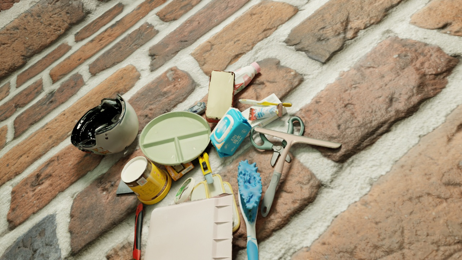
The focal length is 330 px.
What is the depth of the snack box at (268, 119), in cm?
103.5
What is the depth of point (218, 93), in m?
1.037
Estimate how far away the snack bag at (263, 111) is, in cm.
99.3
